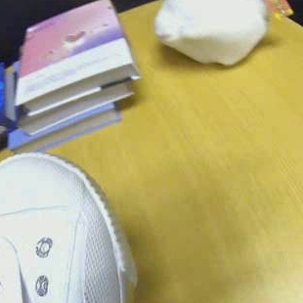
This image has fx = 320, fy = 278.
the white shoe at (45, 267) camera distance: 12.0 cm
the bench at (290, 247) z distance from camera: 27.0 cm
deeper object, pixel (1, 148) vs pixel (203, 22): pixel (1, 148)
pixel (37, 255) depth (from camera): 12.3 cm
